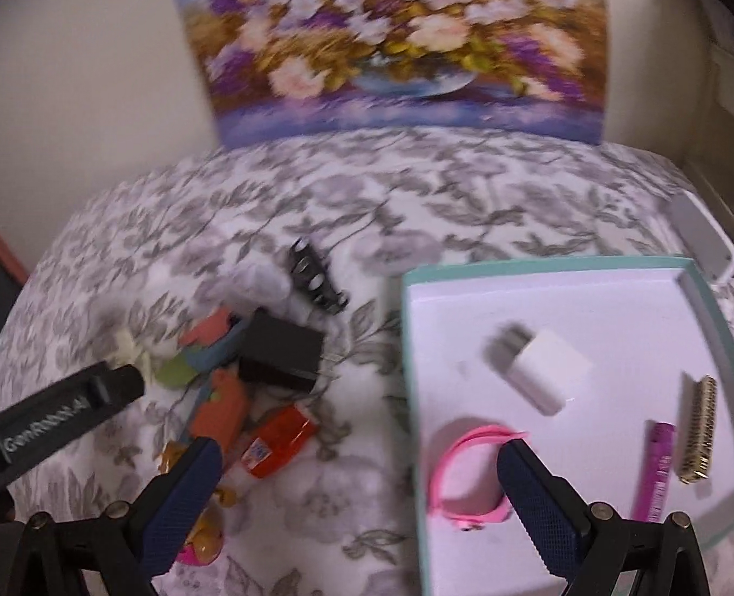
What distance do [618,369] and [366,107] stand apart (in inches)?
17.20

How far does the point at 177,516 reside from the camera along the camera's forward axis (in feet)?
0.207

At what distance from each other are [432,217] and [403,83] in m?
0.237

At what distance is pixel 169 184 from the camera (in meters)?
0.471

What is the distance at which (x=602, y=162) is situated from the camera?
34.9cm

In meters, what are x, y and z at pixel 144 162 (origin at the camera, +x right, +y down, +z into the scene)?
(-0.458, -0.304, 0.545)

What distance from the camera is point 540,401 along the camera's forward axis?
0.176 m

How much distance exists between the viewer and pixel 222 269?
1.004 ft

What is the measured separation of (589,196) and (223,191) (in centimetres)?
45.2

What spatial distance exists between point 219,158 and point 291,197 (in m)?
0.245

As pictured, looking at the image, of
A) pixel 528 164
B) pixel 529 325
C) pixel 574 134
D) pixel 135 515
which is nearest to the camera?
pixel 135 515

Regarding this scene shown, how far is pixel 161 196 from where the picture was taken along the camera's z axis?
0.448 m

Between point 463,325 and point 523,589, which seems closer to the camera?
point 523,589

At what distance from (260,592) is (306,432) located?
113 millimetres

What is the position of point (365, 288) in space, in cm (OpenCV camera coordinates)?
(-0.1, -0.8, 26.4)

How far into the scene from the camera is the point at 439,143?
0.390m

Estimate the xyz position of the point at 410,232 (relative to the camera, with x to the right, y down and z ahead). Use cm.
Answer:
(3.9, -6.0, 29.5)

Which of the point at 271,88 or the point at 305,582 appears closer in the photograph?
the point at 305,582

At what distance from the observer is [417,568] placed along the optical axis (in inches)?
5.46

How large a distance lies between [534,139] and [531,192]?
0.469 ft

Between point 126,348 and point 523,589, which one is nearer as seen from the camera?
point 523,589

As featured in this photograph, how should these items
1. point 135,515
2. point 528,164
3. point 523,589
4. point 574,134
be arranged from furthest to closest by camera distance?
point 574,134, point 528,164, point 523,589, point 135,515

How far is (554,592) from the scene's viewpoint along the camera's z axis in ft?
0.362
